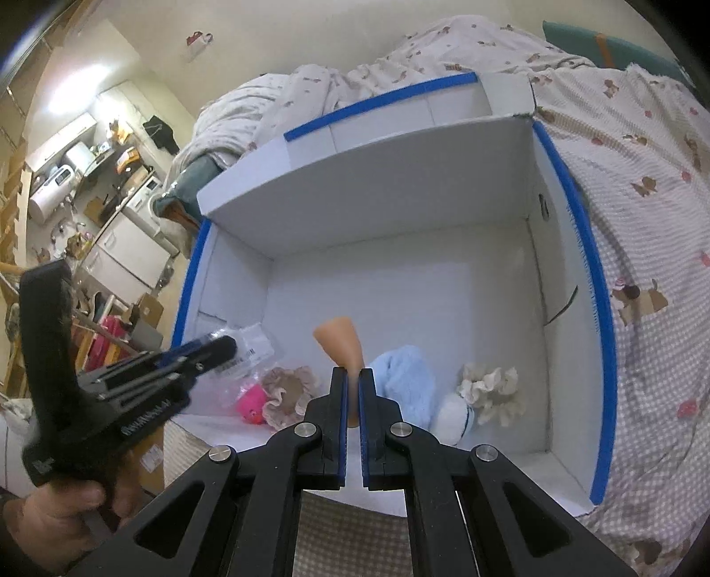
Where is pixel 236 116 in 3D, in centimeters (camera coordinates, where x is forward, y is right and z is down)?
(70.6, -40.2, -66.1)

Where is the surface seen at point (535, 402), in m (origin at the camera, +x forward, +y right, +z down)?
(0.176, 0.148, 0.077)

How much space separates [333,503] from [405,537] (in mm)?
75

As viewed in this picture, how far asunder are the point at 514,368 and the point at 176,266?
2.850 m

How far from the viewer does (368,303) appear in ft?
0.919

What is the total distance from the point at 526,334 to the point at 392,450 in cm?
18.4

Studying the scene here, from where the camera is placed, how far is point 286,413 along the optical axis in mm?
253

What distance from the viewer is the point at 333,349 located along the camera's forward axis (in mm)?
124

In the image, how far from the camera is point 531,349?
0.627ft

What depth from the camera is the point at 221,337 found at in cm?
19.0

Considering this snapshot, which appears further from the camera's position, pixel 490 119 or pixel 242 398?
pixel 242 398

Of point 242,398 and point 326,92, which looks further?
point 326,92

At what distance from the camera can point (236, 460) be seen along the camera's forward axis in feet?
0.207

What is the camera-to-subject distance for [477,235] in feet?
0.801

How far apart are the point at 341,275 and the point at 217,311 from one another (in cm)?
14.9

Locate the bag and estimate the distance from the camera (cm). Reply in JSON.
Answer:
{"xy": [253, 351], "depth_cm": 20.9}

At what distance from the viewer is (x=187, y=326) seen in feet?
0.807

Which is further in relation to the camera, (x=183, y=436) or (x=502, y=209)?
(x=183, y=436)
